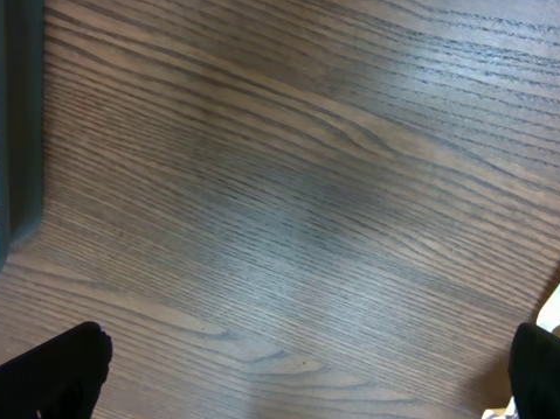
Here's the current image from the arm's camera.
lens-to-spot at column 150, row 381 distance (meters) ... 0.275
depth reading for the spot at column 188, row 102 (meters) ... 0.197
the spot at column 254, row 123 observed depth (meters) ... 0.194
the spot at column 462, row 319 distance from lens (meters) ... 0.209
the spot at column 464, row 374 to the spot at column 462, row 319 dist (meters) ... 0.039
